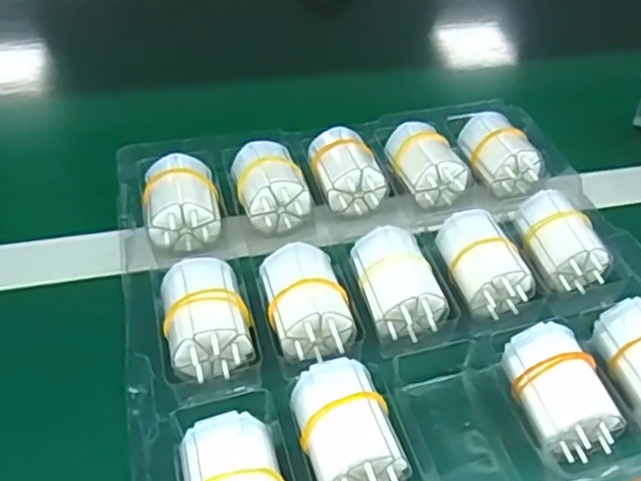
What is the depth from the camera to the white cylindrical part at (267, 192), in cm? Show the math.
Opposite edges: (247, 143), (290, 230)
Actual span parallel to the image plane ~ 6.1 cm
Span in pixels = sqrt((290 - 247)**2 + (230 - 143)**2) = 97 px
Focal length ~ 660 px
Distance = focal length * actual span / span in pixels = 660 * 6.1 / 97 = 41.5 cm
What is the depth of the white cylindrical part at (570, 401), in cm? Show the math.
Opposite edges: (537, 323), (606, 453)
Actual span parallel to the image plane ~ 7.1 cm
Span in pixels = sqrt((606 - 537)**2 + (453 - 323)**2) = 147 px
Distance = focal length * actual span / span in pixels = 660 * 7.1 / 147 = 31.9 cm
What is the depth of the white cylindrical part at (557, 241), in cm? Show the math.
Opposite edges: (527, 198), (585, 292)
Actual span parallel to the image plane ~ 6.5 cm
Span in pixels = sqrt((585 - 527)**2 + (292 - 198)**2) = 110 px
Distance = focal length * actual span / span in pixels = 660 * 6.5 / 110 = 39.0 cm
